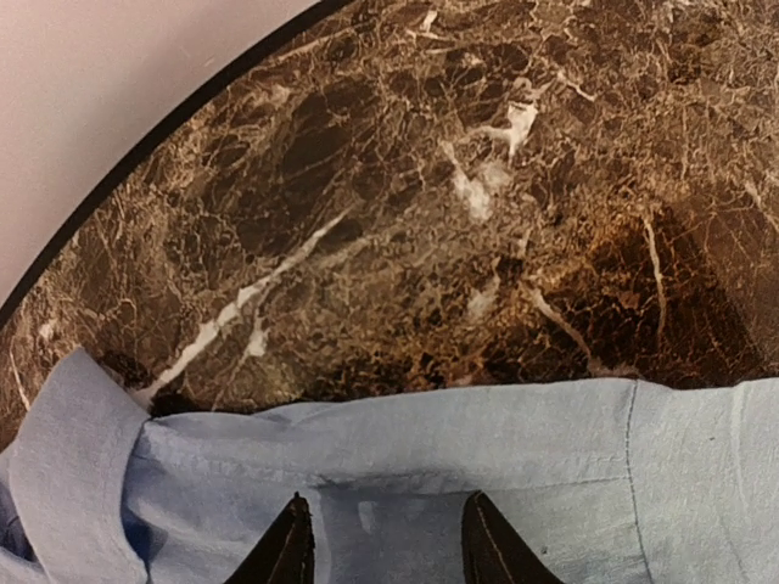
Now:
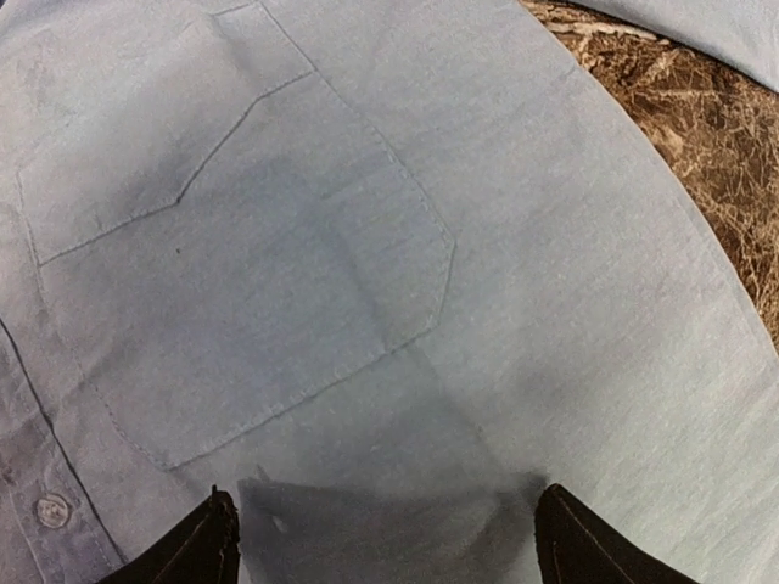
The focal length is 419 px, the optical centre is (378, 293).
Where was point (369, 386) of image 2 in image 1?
out of view
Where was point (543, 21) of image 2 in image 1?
out of view
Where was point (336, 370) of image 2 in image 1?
out of view
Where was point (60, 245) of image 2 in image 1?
out of view
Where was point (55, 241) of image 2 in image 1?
out of view
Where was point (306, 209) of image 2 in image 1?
out of view
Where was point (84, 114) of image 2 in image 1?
out of view
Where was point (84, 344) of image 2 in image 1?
out of view
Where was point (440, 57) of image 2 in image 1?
out of view
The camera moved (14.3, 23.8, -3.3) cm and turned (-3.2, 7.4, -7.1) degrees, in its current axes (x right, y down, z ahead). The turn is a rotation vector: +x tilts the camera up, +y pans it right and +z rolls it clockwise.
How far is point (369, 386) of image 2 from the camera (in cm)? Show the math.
In image 1: out of view, so can't triangulate
Estimated depth ≈ 9.9 cm
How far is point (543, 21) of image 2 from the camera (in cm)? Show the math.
In image 1: out of view, so can't triangulate
Estimated depth ≈ 11.5 cm
